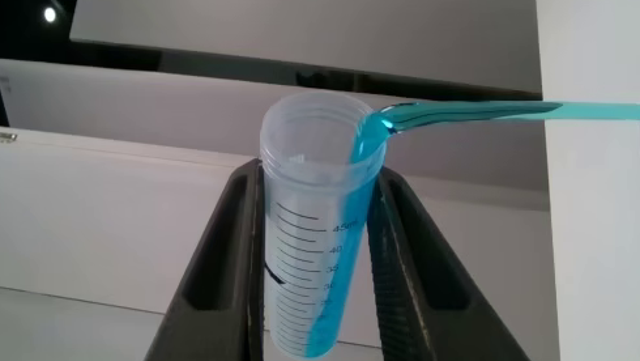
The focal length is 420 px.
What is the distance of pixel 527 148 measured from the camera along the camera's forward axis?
1.067m

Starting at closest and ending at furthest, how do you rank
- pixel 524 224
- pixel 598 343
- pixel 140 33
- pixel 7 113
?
pixel 598 343 → pixel 524 224 → pixel 7 113 → pixel 140 33

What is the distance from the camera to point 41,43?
9.855 ft

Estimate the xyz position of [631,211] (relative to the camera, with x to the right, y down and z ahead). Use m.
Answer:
(0.186, 0.019, 0.274)

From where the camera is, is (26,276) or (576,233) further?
(26,276)

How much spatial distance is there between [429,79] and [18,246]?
1.338 m

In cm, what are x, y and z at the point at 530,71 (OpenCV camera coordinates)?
(70.1, -36.5, 150.9)

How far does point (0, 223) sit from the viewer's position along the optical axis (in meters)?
0.962

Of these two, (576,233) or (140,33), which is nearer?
(576,233)

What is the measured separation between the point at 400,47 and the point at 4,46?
9.800 ft

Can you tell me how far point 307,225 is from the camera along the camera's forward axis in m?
0.118

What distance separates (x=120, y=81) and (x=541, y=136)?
104.2 centimetres

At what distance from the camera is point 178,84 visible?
3.426 feet

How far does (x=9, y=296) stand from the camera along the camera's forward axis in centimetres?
105.1

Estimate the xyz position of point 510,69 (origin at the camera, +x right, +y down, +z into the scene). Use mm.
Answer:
(633, -370, 1506)

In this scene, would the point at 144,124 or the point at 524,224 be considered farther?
the point at 144,124

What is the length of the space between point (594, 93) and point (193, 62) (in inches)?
54.35

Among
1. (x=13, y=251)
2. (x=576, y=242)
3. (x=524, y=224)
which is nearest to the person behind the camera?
(x=576, y=242)

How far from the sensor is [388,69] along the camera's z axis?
1.482m

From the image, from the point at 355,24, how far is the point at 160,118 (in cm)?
77.0

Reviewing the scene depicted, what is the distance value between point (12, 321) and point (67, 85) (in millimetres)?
645

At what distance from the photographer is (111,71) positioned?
1046 mm

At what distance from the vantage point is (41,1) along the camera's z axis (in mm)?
3002
